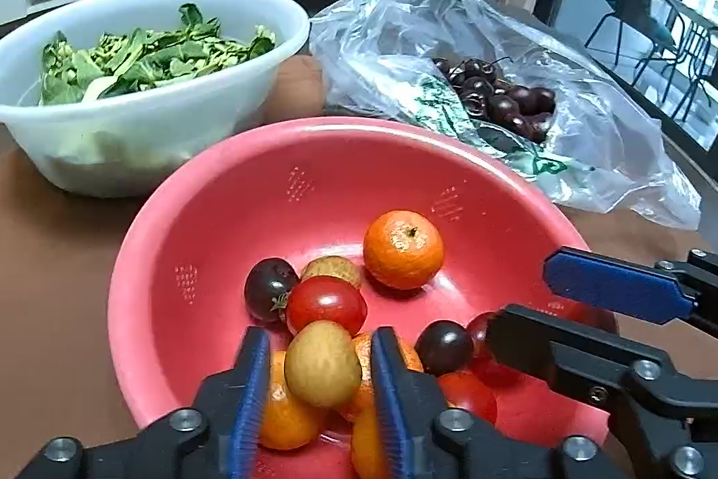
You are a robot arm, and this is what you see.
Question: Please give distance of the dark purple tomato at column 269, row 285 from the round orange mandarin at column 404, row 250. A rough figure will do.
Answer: around 6 cm

